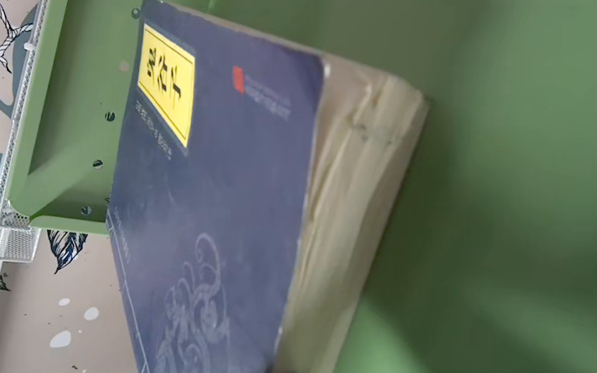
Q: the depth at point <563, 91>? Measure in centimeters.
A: Approximately 8.2 centimeters.
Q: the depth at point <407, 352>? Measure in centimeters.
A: Approximately 10.5 centimeters.
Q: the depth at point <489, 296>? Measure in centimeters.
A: Approximately 9.0 centimeters.
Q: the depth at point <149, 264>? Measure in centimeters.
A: Approximately 17.4 centimeters.
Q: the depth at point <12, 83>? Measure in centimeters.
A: Approximately 53.8 centimeters.
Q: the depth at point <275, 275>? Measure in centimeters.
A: Approximately 9.7 centimeters.
